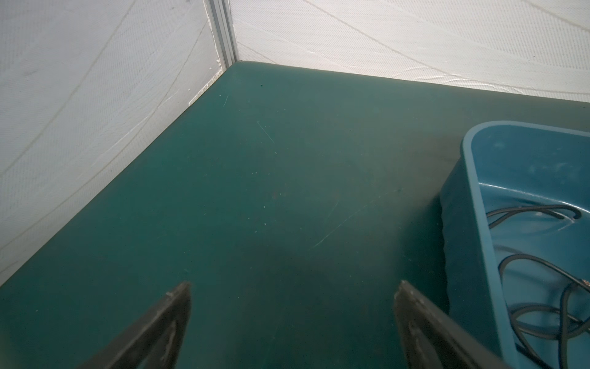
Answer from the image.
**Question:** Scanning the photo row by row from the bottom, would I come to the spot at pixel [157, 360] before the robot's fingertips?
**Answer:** yes

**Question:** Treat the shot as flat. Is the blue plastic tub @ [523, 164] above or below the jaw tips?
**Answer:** above

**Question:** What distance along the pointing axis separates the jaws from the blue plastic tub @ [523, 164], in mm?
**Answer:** 109 millimeters

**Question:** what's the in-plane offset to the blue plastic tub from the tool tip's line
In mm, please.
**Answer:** 214 millimeters right, 13 millimeters up

